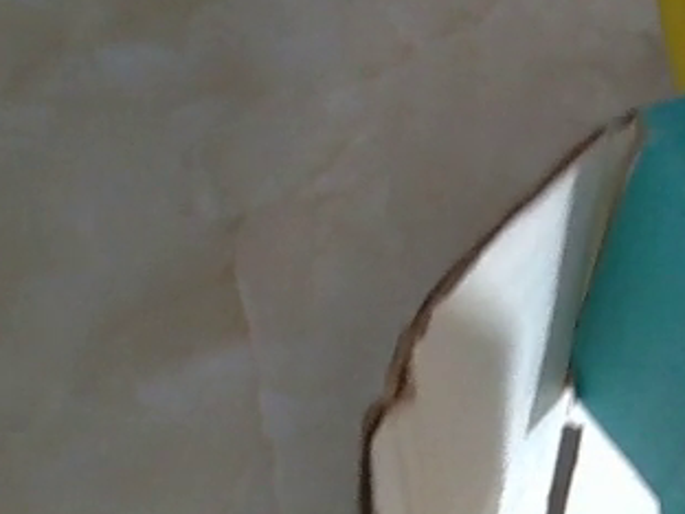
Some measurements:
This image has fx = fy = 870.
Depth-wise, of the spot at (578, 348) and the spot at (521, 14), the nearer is the spot at (578, 348).
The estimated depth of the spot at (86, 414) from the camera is 184 millimetres.
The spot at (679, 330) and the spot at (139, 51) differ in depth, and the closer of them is the spot at (679, 330).
